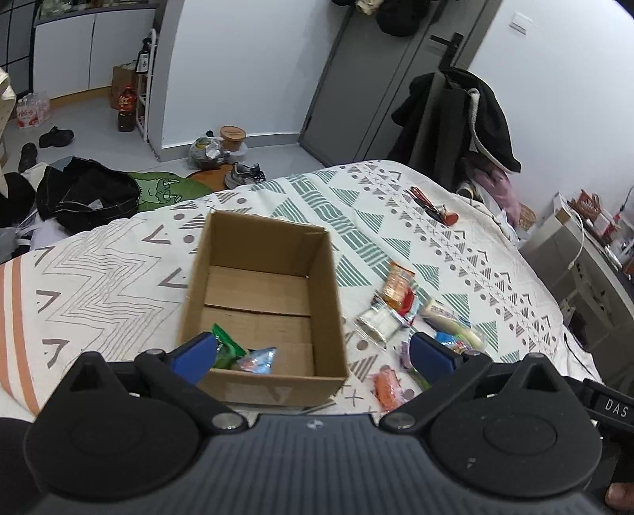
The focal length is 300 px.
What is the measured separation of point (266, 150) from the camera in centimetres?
162.8

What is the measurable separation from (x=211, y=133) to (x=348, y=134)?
74.8 centimetres

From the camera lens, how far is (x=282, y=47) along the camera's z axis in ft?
3.93

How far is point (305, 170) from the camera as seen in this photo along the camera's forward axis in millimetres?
1604

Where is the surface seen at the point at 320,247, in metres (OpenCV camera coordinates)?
(0.008, -0.021, 0.384)

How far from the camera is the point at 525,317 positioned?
0.54 m

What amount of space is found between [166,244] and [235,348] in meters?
0.20

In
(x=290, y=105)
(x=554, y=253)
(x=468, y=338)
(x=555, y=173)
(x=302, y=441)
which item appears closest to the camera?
(x=302, y=441)

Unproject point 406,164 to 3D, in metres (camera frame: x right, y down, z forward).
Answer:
(0.329, -0.354, 0.976)

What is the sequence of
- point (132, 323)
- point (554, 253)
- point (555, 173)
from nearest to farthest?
1. point (132, 323)
2. point (555, 173)
3. point (554, 253)

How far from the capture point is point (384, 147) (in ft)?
4.65

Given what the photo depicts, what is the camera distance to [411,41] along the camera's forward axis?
1.06 m

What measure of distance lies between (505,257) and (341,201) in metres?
0.48

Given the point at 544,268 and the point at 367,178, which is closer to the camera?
the point at 367,178

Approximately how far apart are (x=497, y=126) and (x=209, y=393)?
1.04 meters

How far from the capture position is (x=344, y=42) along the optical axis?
1.31 meters

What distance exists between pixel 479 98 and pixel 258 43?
102.1cm

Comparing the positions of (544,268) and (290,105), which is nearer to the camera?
(544,268)

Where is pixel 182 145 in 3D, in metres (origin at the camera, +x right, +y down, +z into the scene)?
(-0.650, -0.585, 1.262)

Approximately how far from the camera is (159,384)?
0.233 feet

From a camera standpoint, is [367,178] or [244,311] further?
[367,178]

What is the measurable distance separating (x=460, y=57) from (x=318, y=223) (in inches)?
44.13

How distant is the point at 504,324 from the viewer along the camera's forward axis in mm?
501
